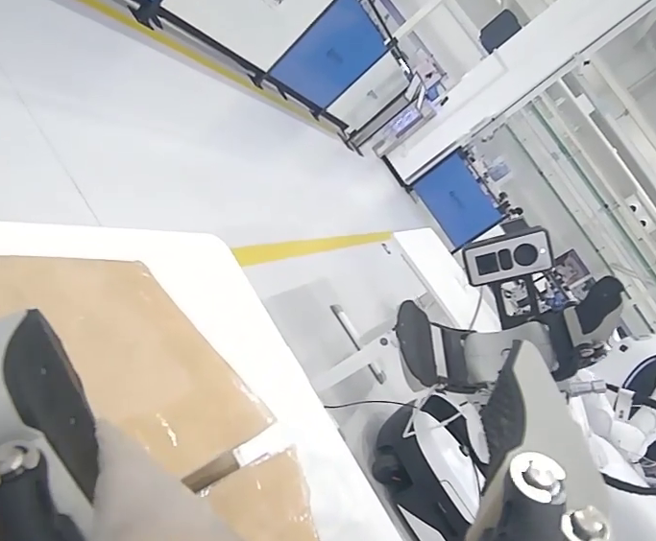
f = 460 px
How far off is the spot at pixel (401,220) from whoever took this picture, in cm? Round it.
551 cm
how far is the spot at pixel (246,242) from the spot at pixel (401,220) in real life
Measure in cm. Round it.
359 cm
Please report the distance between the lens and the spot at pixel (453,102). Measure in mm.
6763 mm
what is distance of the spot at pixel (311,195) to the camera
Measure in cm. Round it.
342 cm
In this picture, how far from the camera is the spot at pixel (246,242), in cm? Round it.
216 cm
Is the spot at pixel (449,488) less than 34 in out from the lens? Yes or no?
No
